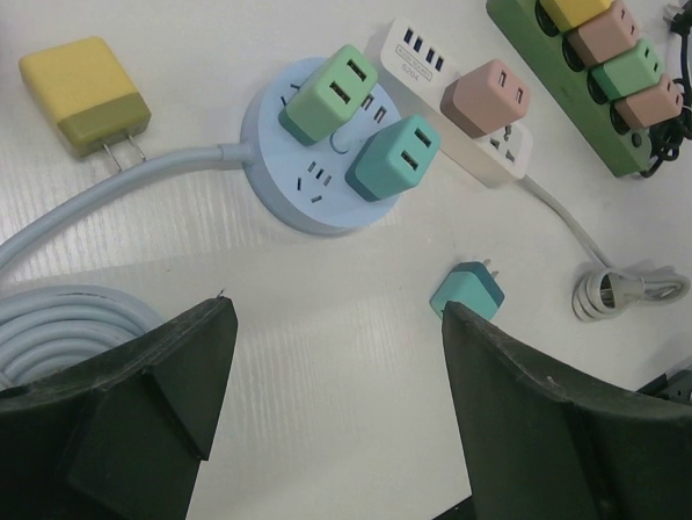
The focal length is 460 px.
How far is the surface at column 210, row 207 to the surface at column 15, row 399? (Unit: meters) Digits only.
0.204

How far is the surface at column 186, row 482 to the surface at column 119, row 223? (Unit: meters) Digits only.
0.170

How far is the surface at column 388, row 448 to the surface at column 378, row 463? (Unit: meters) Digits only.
0.012

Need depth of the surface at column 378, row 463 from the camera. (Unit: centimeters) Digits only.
30.7

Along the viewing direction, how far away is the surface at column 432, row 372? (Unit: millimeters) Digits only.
338

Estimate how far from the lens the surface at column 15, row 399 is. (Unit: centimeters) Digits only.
6.7

